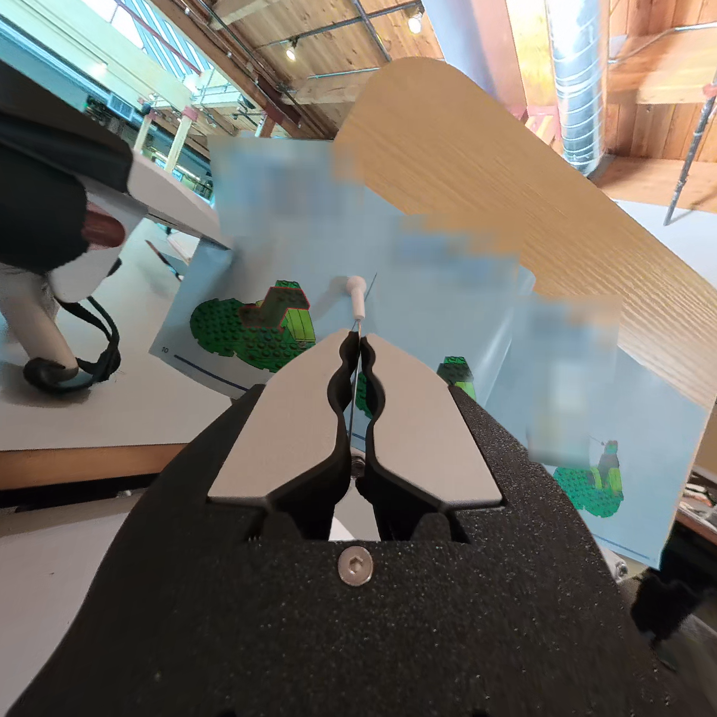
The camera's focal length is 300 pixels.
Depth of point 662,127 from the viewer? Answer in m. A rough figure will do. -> 2.6
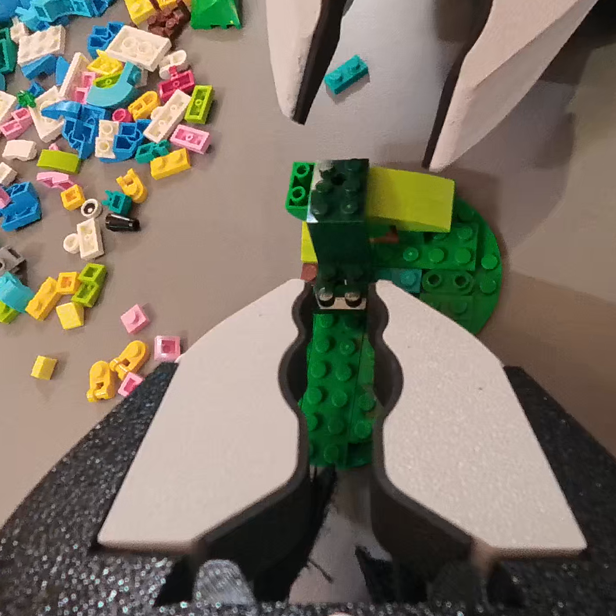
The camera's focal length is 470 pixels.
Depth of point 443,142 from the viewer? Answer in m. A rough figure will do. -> 0.1
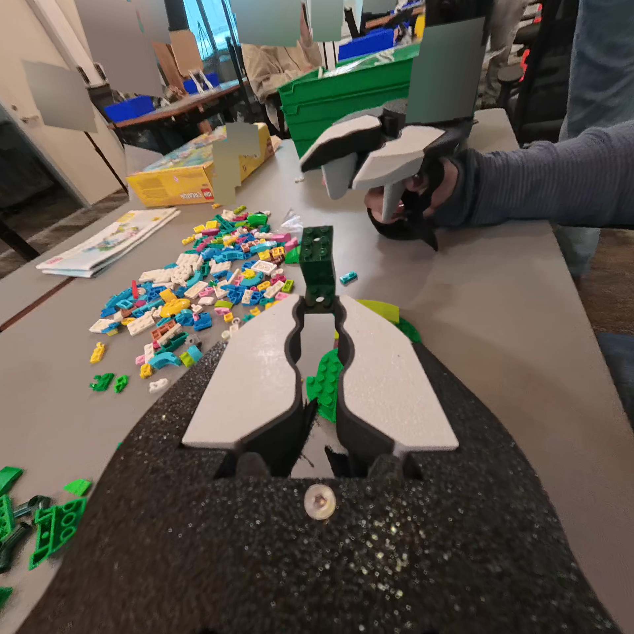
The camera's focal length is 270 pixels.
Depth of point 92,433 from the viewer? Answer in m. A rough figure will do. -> 0.2
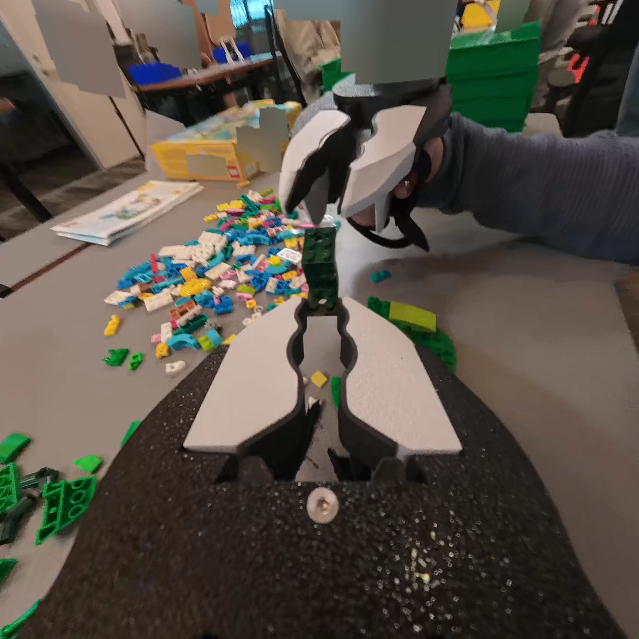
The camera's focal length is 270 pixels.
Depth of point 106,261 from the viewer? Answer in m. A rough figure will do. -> 0.3
